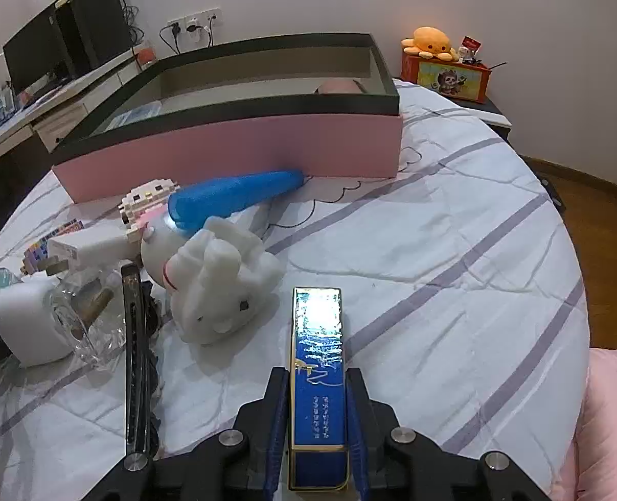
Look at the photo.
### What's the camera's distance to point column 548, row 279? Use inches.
5.5 in.

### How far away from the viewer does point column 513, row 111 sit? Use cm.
120.2 cm.

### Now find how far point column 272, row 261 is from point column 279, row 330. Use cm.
3.1 cm.

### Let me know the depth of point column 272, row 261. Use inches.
5.4 in.

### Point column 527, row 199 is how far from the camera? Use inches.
7.2 in.

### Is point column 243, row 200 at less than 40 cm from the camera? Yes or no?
Yes.

